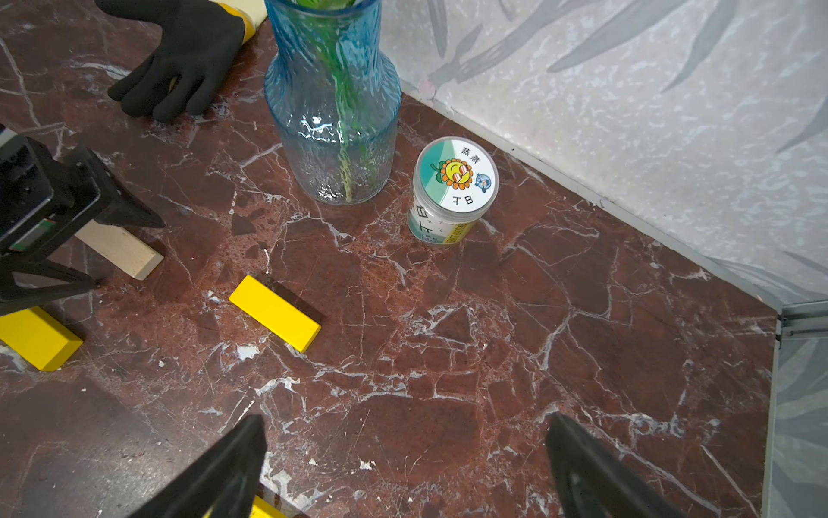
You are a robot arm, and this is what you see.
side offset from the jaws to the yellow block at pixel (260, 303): Left 15.1 centimetres.
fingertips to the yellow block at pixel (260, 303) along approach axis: 18.3 centimetres.
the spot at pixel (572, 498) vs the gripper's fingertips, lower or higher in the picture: Lower.
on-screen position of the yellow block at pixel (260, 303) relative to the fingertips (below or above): Above.
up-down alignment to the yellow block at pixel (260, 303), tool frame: Down 8.2 centimetres.
